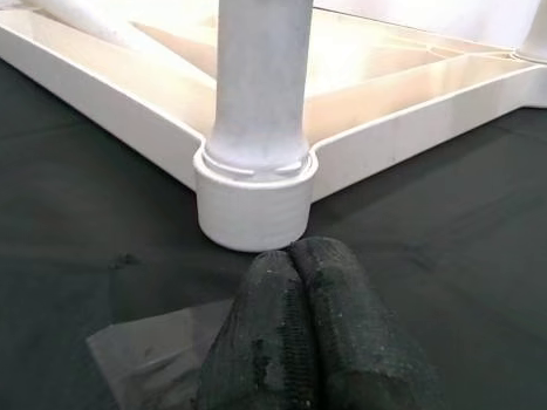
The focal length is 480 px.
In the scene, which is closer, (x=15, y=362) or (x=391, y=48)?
(x=15, y=362)

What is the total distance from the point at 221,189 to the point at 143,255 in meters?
0.049

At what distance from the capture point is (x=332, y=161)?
24.6 centimetres

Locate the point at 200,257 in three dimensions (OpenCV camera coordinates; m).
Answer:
(-0.033, 0.024, 0.213)

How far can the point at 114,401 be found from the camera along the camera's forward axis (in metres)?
0.148

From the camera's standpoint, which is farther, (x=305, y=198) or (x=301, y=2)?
(x=305, y=198)

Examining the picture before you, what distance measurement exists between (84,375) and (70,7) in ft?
1.200

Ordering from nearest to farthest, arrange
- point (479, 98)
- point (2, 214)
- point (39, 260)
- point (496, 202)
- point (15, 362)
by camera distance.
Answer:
1. point (15, 362)
2. point (39, 260)
3. point (2, 214)
4. point (496, 202)
5. point (479, 98)

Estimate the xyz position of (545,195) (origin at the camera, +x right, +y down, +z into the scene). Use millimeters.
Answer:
(164, -6, 292)

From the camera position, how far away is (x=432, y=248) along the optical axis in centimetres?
23.4

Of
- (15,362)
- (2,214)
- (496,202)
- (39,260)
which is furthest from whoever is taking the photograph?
(496,202)

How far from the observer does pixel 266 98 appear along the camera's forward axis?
0.186 meters

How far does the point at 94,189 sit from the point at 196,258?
86 mm

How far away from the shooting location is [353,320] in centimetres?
6.8

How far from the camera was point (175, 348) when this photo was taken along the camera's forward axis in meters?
0.167

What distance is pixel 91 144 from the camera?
0.306 m

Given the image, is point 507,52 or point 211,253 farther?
point 507,52

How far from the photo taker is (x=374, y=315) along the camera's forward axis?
0.228ft

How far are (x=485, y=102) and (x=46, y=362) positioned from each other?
332 mm

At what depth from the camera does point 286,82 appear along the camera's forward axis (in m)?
0.186

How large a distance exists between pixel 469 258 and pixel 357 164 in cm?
7.7

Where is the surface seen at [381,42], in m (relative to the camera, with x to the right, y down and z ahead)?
(0.106, -0.160, 0.477)
